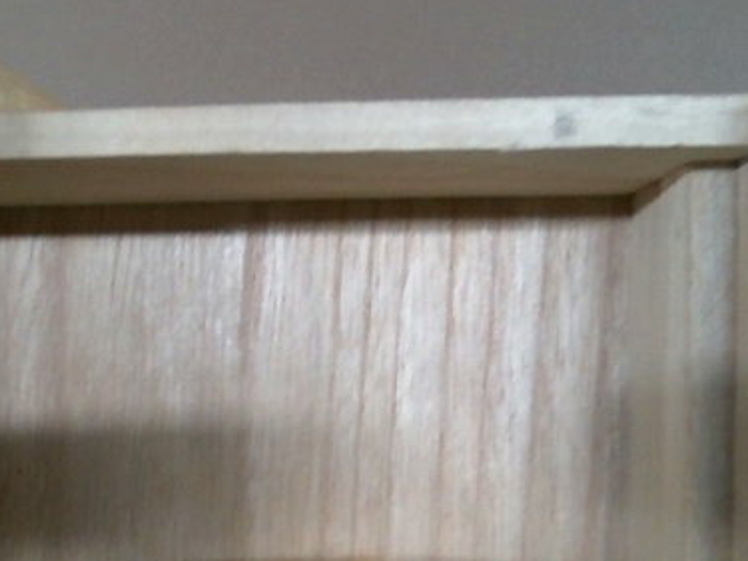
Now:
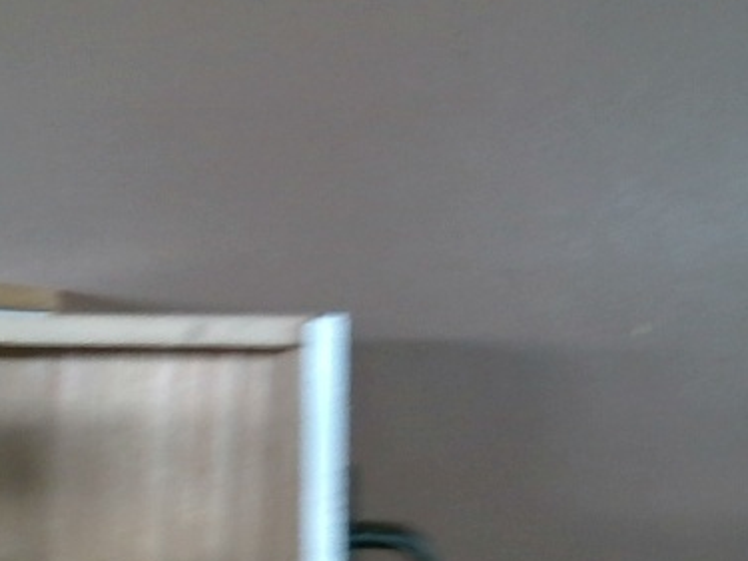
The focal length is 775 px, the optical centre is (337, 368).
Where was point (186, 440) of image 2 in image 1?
[465, 353]
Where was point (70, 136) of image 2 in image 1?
out of view
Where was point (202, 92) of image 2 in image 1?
out of view
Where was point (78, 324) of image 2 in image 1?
[357, 116]
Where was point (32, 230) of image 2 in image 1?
hidden
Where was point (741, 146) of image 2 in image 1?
out of view
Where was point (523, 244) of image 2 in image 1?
out of view
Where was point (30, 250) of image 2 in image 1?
hidden
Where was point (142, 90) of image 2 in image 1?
out of view
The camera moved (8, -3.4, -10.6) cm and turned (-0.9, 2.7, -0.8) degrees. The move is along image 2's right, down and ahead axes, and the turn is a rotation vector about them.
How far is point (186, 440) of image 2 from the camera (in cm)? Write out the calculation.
Same point in image 1: (465, 353)
Lens distortion: small
Corrected for the turn = (465, 353) rotated by (0.9, -2.7, 0.8) degrees = (428, 342)
Parallax in x = 428 - 186 = 242 px
Pixels from centre = 428 - 337 = 91 px
Depth = (focal length * move right - pixels from centre * move ahead) / parallax = (775 * 8 - 91 * (-10.6)) / 242 = (6200 - (-964.6)) / 242 = 7164.6 / 242 = 29.6 cm
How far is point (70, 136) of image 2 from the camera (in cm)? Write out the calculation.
Same point in image 1: out of view, so can't triangulate
Depth by eye ~ 41.0 cm
